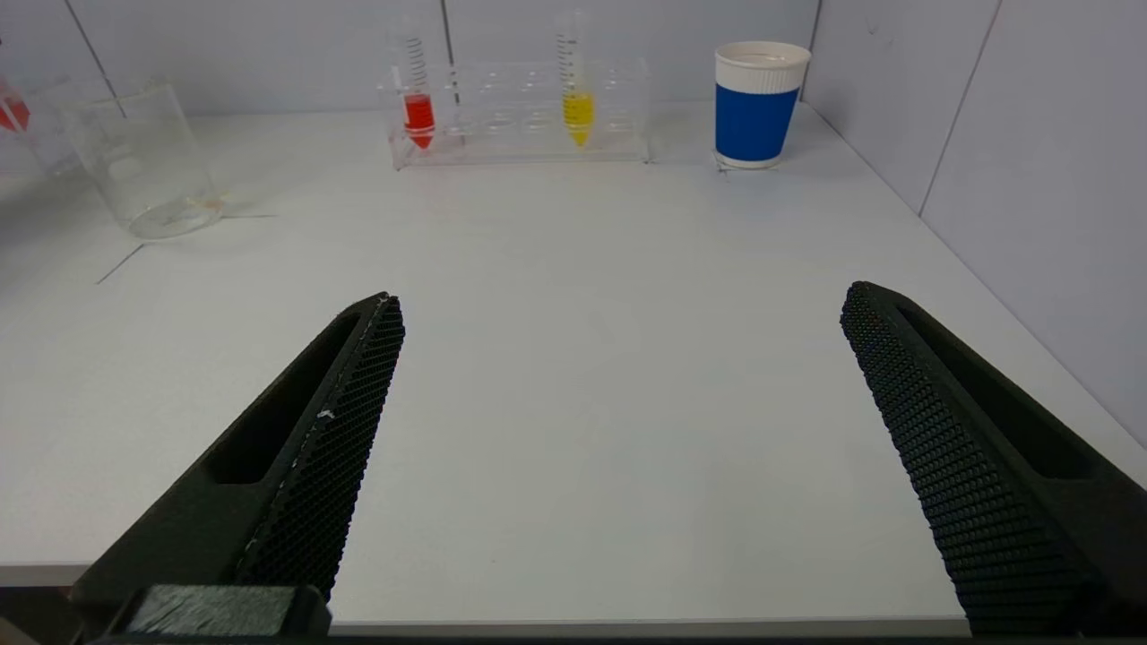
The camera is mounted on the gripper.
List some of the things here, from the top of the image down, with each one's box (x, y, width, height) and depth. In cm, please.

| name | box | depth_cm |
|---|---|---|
| test tube | [556, 10, 38, 139] | 51.0 |
| test tube | [392, 16, 43, 133] | 50.9 |
| blue paper cup | [715, 41, 96, 127] | 46.4 |
| clear test tube rack | [379, 59, 271, 111] | 62.8 |
| clear plastic cup | [61, 78, 162, 161] | 41.1 |

